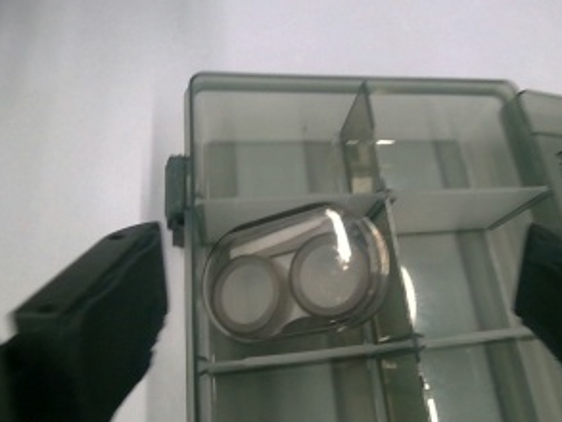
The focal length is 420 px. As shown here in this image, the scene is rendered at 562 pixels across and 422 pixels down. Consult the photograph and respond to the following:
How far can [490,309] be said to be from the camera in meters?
0.168

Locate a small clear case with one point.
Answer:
(298, 271)

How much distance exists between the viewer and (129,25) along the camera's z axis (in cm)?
20.5

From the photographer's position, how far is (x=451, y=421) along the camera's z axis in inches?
5.92

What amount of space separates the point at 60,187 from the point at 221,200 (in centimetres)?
7.9

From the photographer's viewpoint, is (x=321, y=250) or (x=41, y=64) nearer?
(x=321, y=250)

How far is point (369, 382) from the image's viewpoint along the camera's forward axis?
0.152 m

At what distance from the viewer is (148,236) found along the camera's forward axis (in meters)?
0.087

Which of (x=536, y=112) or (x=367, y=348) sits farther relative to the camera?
(x=536, y=112)

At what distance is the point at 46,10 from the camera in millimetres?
202

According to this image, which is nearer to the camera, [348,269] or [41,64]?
[348,269]

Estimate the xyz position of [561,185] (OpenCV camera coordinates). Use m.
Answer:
(0.122, -0.011, 0.174)

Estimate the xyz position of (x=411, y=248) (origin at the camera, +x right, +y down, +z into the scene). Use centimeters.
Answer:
(5.6, 1.6, 17.5)

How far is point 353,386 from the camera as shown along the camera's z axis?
151 mm

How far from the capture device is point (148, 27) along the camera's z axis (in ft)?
0.675

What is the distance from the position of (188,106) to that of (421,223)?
0.328 feet

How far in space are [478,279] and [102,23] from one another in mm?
208

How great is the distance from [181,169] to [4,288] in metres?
0.079
